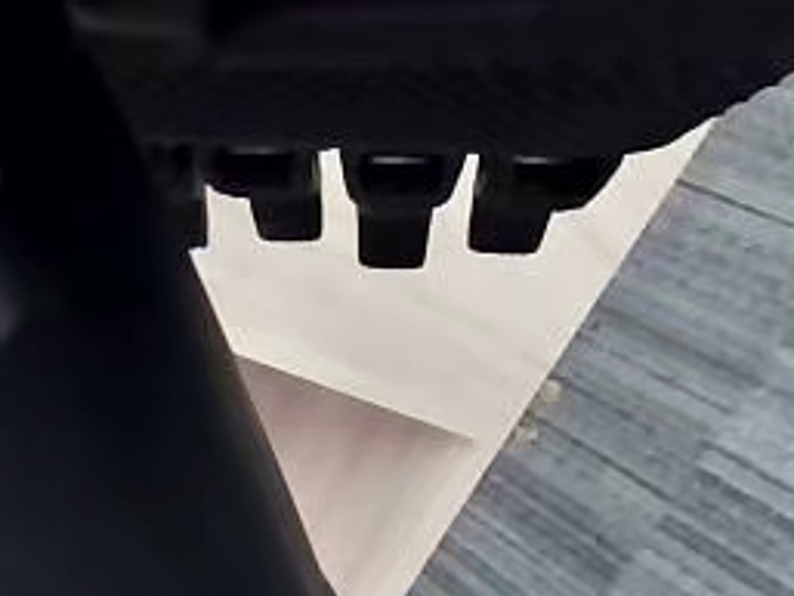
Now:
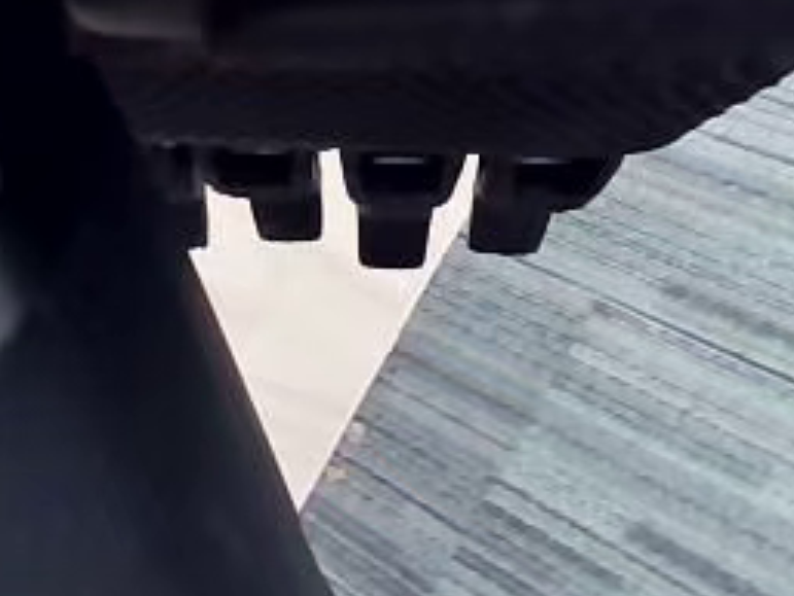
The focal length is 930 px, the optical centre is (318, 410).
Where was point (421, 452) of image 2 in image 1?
[625, 414]
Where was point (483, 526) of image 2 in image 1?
[694, 495]
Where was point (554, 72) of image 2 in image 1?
on the gripper
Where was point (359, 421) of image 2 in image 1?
[555, 380]
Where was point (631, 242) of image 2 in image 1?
out of view
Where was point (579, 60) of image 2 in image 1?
on the gripper
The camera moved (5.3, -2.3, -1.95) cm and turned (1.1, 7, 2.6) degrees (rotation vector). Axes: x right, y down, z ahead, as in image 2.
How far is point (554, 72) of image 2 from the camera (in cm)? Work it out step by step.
Same point in image 1: it moves with the camera, so can't triangulate
Depth ≈ 6.3 cm
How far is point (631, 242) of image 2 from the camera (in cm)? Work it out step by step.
Same point in image 1: out of view, so can't triangulate
Depth ≈ 61.3 cm
